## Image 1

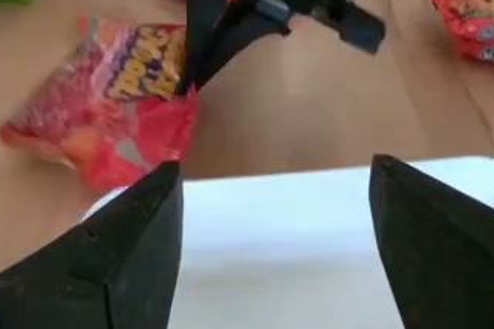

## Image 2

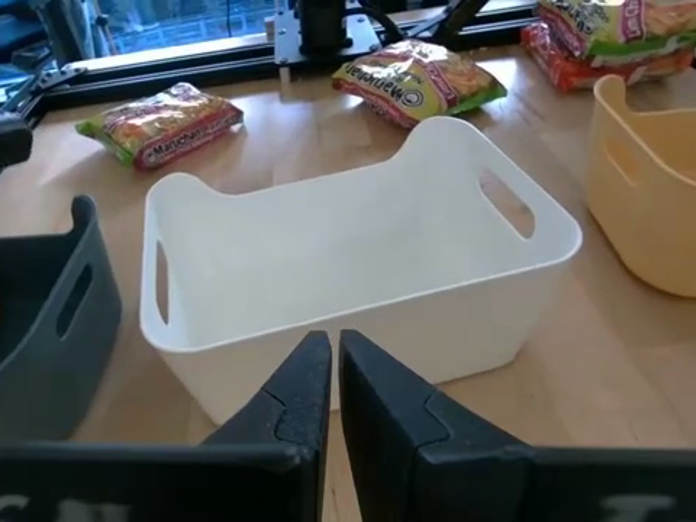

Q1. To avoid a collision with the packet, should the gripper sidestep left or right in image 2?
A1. Right

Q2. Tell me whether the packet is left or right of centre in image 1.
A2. Left

